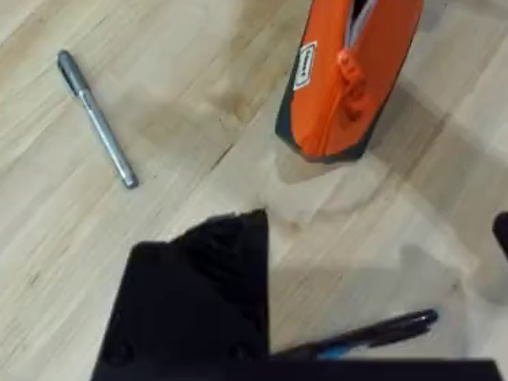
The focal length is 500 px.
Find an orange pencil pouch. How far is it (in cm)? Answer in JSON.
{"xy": [365, 10], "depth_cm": 34.3}
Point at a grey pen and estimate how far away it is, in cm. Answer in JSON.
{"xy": [70, 67], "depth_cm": 42.8}
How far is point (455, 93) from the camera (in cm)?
43.2
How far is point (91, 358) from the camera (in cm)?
37.0
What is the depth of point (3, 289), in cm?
38.4
